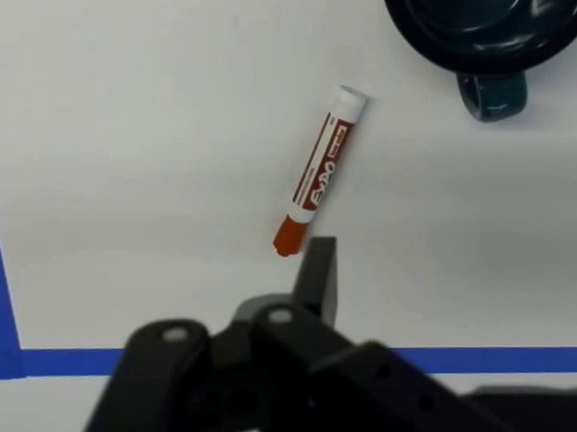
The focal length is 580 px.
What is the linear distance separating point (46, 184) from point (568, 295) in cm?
36.6

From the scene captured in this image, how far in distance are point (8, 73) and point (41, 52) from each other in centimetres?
2.5

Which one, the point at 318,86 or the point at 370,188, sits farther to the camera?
the point at 370,188

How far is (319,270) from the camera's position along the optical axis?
13.7 cm

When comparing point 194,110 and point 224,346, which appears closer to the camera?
point 224,346

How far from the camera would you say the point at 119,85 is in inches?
14.72

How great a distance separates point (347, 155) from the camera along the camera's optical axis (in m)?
0.378

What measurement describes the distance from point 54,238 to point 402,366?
0.371m

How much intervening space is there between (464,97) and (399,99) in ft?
0.135

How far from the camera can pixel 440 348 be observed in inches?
17.06

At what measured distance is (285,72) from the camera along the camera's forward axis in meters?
0.360

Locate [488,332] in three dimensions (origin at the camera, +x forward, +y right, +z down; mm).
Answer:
(424, 149, 88)

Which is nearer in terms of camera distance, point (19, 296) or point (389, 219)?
point (389, 219)

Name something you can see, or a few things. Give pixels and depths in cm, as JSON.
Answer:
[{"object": "white table", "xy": [146, 104], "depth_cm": 37.7}, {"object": "marker", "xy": [320, 172], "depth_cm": 36.9}]

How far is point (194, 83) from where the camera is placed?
1.210 ft

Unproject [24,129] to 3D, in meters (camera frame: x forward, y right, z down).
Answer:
(0.391, -0.161, -0.055)

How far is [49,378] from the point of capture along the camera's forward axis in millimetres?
469

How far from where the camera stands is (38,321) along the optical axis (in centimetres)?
44.9
